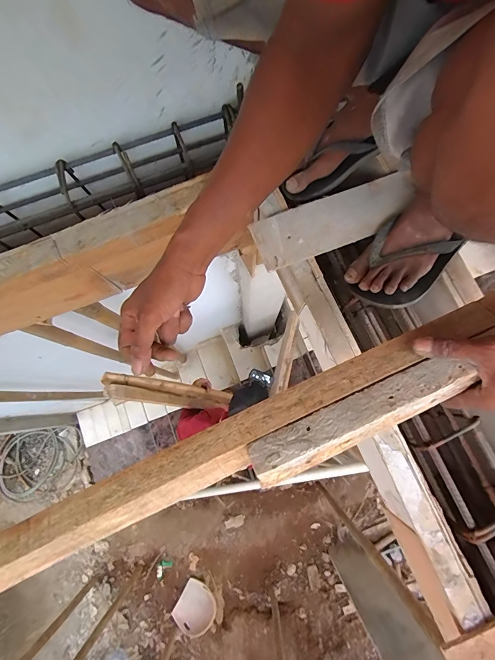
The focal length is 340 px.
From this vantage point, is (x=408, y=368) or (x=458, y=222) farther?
(x=408, y=368)

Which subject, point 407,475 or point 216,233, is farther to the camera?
point 407,475

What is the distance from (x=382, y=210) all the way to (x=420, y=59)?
351 mm

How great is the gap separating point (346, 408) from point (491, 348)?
0.484 ft

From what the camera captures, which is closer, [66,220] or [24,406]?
[66,220]

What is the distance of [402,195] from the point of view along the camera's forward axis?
590 mm

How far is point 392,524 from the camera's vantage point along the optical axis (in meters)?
0.772

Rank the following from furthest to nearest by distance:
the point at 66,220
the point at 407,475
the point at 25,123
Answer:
the point at 66,220
the point at 25,123
the point at 407,475

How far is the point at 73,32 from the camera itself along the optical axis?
49.7cm

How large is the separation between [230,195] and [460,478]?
69.9cm

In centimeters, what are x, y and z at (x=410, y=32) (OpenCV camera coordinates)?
(17.0, -31.1, 35.2)

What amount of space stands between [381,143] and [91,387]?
246.3cm

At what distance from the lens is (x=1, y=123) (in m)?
0.613

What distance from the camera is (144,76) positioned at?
2.002 ft

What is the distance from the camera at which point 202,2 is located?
363 millimetres

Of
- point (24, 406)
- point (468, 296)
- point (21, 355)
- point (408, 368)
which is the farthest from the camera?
point (24, 406)

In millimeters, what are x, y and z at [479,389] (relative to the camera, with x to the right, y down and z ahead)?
(241, 62, 352)

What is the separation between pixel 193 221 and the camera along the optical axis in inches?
14.52

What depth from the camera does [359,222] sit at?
588 mm

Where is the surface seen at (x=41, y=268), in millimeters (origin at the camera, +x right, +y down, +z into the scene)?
(-364, -108, 595)

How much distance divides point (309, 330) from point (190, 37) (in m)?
0.622

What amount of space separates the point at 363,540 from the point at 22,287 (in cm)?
228.4

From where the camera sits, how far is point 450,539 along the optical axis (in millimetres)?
506
